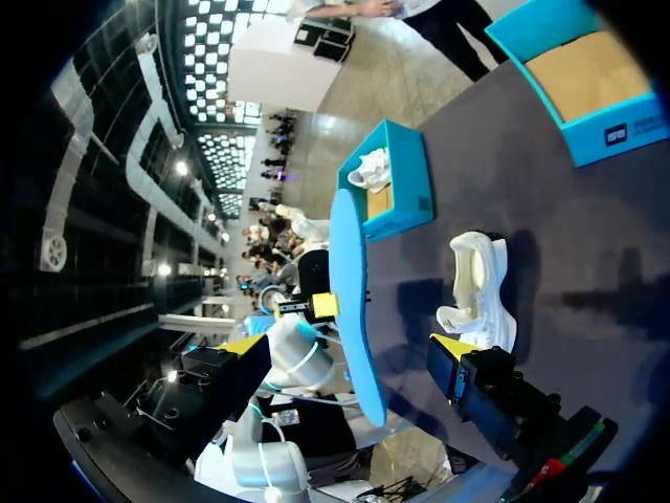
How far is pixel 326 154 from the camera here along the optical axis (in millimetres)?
4120

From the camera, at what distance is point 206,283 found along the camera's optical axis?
259.64 inches

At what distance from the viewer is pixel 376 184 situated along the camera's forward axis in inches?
30.23

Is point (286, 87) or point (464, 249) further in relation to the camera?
point (286, 87)

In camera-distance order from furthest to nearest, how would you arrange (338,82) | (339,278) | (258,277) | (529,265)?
1. (338,82)
2. (258,277)
3. (529,265)
4. (339,278)

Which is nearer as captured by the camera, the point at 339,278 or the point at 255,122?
the point at 339,278

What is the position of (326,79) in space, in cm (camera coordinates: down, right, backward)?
(-451.0, -59.9, -420.1)

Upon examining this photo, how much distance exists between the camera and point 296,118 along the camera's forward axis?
6.598 metres

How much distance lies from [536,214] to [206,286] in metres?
8.386

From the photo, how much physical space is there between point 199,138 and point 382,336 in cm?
844.1

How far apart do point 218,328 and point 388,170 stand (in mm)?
6804

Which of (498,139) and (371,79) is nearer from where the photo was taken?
(498,139)

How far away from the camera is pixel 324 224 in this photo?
2.388 metres

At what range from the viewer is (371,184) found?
768mm

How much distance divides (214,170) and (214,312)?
198.58 inches

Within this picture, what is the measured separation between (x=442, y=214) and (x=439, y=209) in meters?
0.020

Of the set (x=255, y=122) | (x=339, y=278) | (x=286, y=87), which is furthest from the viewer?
(x=255, y=122)

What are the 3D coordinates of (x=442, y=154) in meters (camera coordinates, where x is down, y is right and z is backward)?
(-0.289, 0.260, -0.532)

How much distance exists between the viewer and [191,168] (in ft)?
18.932

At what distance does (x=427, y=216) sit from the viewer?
560 mm

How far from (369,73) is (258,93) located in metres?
3.776

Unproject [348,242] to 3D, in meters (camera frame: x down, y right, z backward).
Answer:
(-0.014, -0.002, -0.197)

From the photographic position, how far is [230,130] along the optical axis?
5.875 metres
